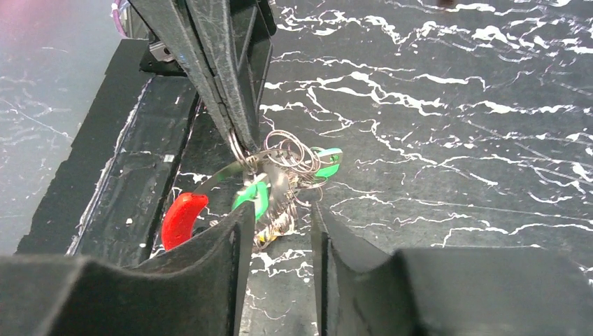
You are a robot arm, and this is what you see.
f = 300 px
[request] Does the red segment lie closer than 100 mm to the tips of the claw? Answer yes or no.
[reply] Yes.
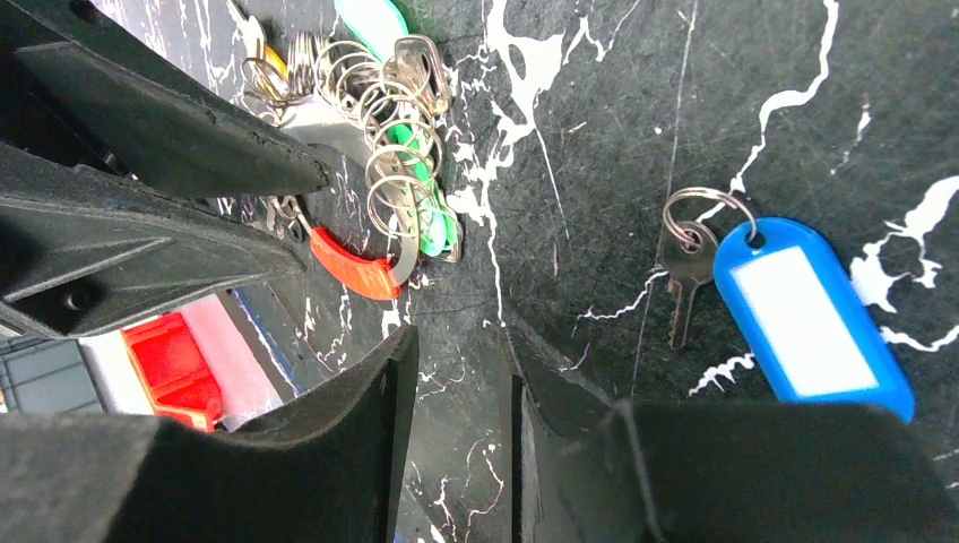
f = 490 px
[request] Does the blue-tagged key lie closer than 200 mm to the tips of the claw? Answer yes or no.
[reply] Yes.
